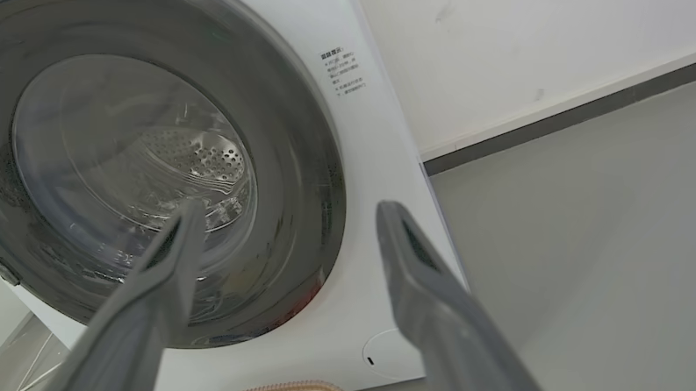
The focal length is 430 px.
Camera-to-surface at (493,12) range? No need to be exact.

966mm

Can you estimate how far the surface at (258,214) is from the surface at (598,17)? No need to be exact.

880mm

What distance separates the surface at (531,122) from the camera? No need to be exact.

1083mm

